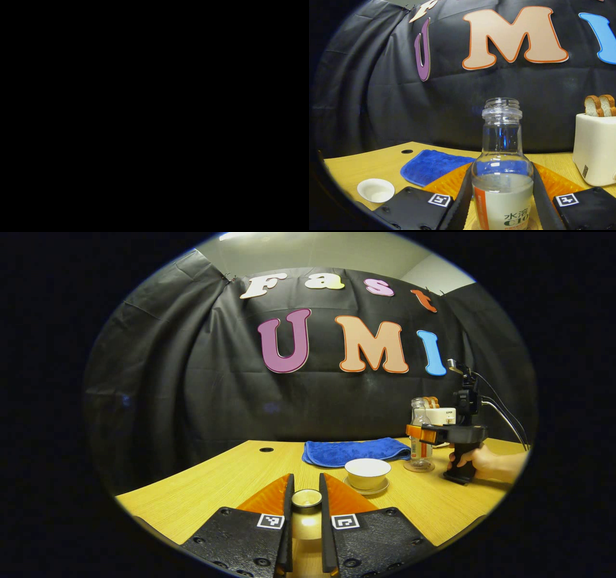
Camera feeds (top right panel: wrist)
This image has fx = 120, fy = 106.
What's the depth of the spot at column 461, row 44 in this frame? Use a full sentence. Relative to the camera, the spot at column 461, row 44 sits at a depth of 15.9 inches.
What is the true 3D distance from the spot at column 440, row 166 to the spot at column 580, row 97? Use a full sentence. Taking depth into account, the spot at column 440, row 166 and the spot at column 580, row 97 are 19.4 inches apart.
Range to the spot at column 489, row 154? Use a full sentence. The spot at column 489, row 154 sits 4.3 inches from the camera.
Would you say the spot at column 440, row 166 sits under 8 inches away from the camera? no
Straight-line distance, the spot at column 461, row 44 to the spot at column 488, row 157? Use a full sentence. In the real scene, the spot at column 461, row 44 and the spot at column 488, row 157 are separated by 18.3 inches, point to point.
